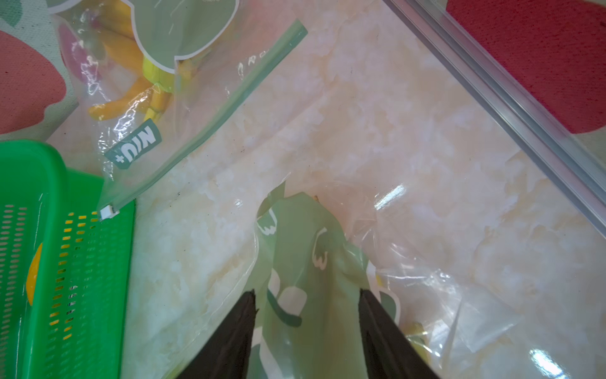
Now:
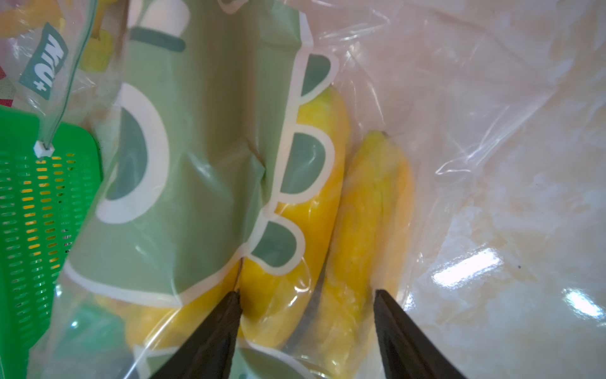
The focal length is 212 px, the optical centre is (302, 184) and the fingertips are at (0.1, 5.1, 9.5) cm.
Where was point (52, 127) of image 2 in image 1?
[126, 198]
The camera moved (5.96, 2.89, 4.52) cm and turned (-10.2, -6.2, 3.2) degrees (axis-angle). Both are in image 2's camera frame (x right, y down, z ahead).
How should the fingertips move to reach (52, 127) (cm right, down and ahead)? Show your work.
In image 1: (126, 198)
Lens distortion: small
With the camera's turn undone = (126, 198) rotated by (10.2, 6.2, -3.2) degrees = (162, 169)
Parallax in x = 162 − 52 = 110 px
Pixels from centre = 162 − 302 = -140 px
Depth = (focal length × move right − pixels from centre × move ahead) ÷ parallax = (212 × 5.96 − (-140) × 4.52) ÷ 110 = (1263.52 − (-632.8)) ÷ 110 = 1896.32 ÷ 110 = 17.2 cm
Right of the camera ≈ -20.3 cm
Down from the camera ≈ -4.3 cm
From the fingertips = (right, down, depth) − fingertips = (-20.3, -4.3, 17.2) − (0.1, 5.1, 9.5) = (-20.4, -9.4, 7.7) cm
Between the fingers? no
